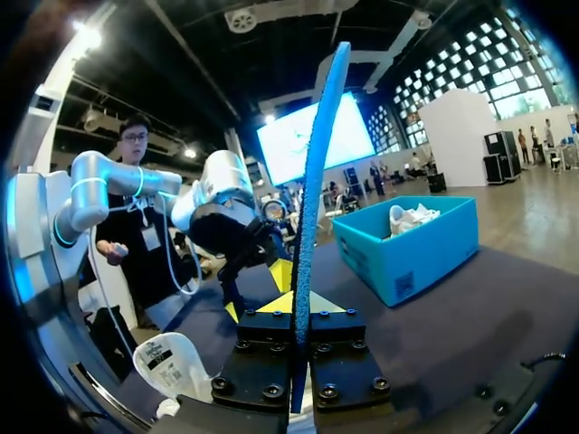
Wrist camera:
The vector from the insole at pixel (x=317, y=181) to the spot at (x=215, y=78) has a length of 557.7 cm.
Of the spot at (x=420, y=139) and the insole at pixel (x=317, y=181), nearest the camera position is the insole at pixel (x=317, y=181).
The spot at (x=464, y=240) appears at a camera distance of 31.6 cm.
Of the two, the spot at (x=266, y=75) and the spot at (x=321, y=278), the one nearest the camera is the spot at (x=321, y=278).
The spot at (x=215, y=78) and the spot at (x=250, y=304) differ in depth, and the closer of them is the spot at (x=250, y=304).
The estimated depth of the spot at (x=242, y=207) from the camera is 30.6 cm.
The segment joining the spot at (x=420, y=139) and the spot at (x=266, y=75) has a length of 518.7 cm.
